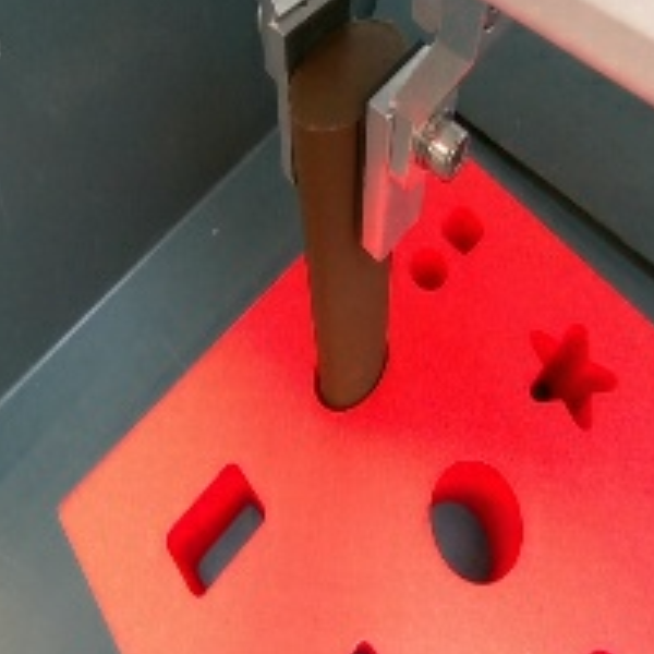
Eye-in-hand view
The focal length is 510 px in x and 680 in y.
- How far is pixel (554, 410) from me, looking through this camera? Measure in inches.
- 8.6 in
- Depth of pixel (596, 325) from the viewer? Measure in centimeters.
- 23.3 cm
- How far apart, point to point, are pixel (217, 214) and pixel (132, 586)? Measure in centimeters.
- 18.4 cm
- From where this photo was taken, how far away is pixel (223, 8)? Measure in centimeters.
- 29.7 cm
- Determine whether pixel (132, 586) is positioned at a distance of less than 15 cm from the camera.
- no
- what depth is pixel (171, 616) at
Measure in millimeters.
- 194 mm
